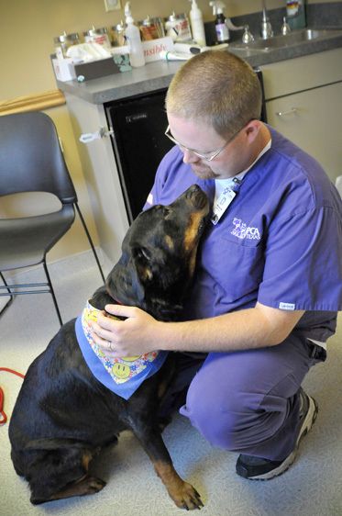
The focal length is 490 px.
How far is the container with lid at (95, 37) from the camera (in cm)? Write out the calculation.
Endpoints: (84, 34), (110, 42)
Actual span ≈ 13.6 cm
Span in pixels = √((110 − 84)² + (42 − 34)²) = 27 px
Depth = focal length × actual span / span in pixels = 490 × 13.6 / 27 = 246.8 cm
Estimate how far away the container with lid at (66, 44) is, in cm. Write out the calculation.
Endpoints: (55, 54), (78, 33)
Actual span ≈ 15.4 cm
Span in pixels = √((78 − 55)² + (54 − 33)²) = 31 px
Depth = focal length × actual span / span in pixels = 490 × 15.4 / 31 = 243.4 cm
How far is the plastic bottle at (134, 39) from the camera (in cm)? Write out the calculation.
Endpoints: (127, 2), (138, 67)
Actual span ≈ 32.1 cm
Span in pixels = √((138 − 127)² + (67 − 2)²) = 66 px
Depth = focal length × actual span / span in pixels = 490 × 32.1 / 66 = 238.3 cm
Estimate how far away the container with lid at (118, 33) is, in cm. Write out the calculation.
Endpoints: (120, 22), (120, 46)
Actual span ≈ 12.5 cm
Span in pixels = 46 − 22 = 24 px
Depth = focal length × actual span / span in pixels = 490 × 12.5 / 24 = 255.2 cm
